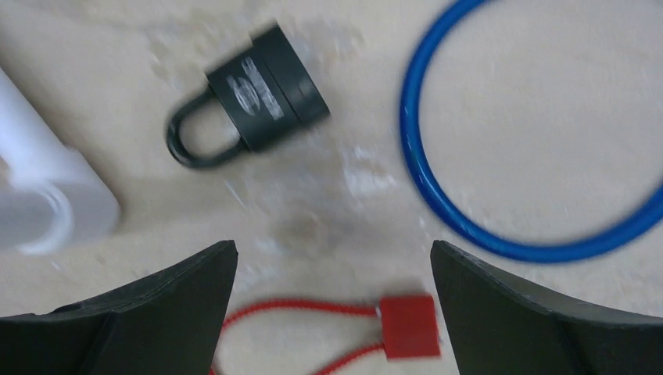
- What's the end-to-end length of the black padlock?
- roughly 8.7 centimetres
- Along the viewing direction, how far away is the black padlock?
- roughly 17.6 centimetres
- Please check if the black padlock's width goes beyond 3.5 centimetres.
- yes
